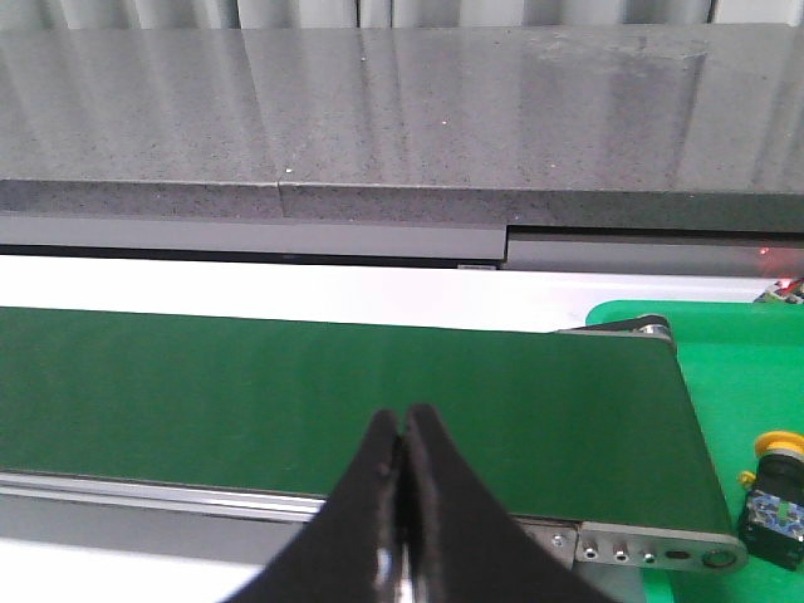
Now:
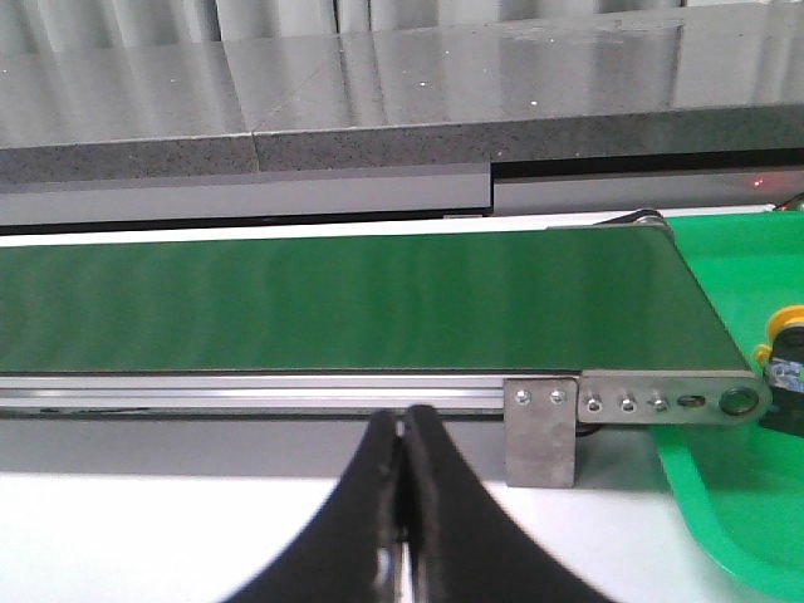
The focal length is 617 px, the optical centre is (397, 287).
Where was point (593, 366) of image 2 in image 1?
[592, 517]
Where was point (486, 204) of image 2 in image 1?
[500, 257]
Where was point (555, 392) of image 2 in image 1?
[557, 536]
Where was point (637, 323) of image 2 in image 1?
[635, 466]
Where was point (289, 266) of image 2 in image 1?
[316, 359]
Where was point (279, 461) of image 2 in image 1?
hidden
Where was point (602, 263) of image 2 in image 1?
[607, 383]
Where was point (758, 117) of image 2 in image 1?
[769, 204]
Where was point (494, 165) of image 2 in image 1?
[510, 226]
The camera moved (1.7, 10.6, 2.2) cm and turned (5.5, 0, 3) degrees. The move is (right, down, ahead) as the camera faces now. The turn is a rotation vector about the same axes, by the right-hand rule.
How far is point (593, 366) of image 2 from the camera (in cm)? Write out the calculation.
In image 1: (592, 517)
Lens distortion: small
Corrected for the turn = (592, 517) rotated by (-5.5, 0, -3) degrees = (614, 576)
Shift in y = 576 - 366 = 210 px
Pixels from centre = 576 - 287 = 289 px
Depth = (focal length * move down - pixels from centre * move ahead) / shift = (617 * 10.6 - 289 * 2.2) / 210 = (6540.2 - 635.8) / 210 = 5904.4 / 210 = 28.1 cm
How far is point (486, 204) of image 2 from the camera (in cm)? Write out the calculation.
In image 1: (500, 257)
Lens distortion: small
Corrected for the turn = (500, 257) rotated by (-5.5, 0, -3) degrees = (500, 311)
Shift in y = 311 - 204 = 107 px
Pixels from centre = 311 - 287 = 24 px
Depth = (focal length * move down - pixels from centre * move ahead) / shift = (617 * 10.6 - 24 * 2.2) / 107 = (6540.2 - 52.8) / 107 = 6487.4 / 107 = 60.6 cm
